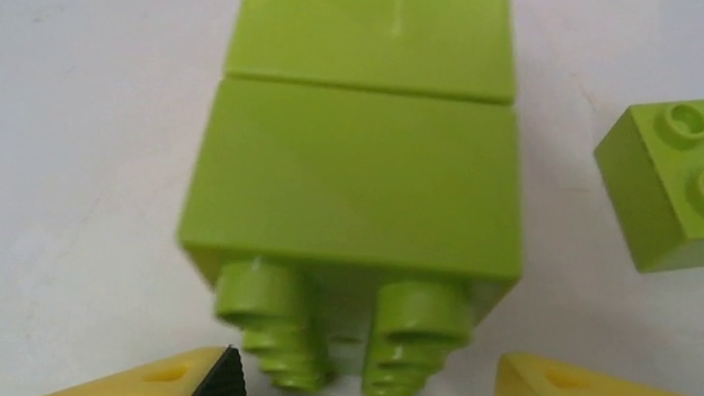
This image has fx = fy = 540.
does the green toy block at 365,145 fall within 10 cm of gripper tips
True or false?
True
